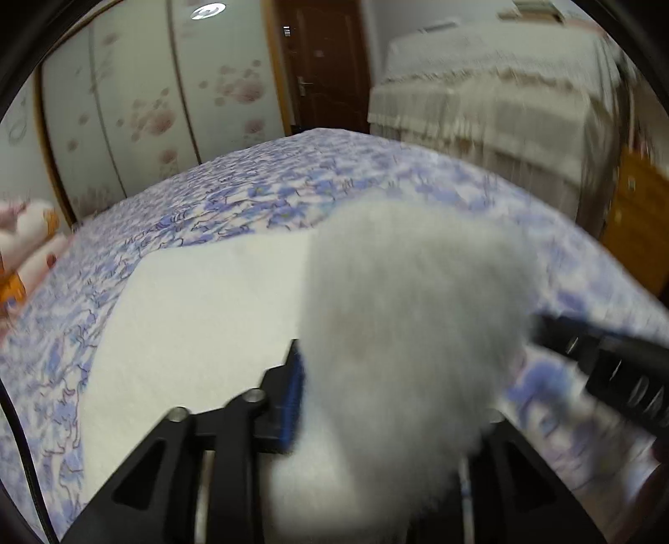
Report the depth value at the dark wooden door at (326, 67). It's 1941 mm away.
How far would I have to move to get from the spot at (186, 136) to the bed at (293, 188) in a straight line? ~1725 mm
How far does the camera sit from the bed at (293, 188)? The depth is 443 mm.
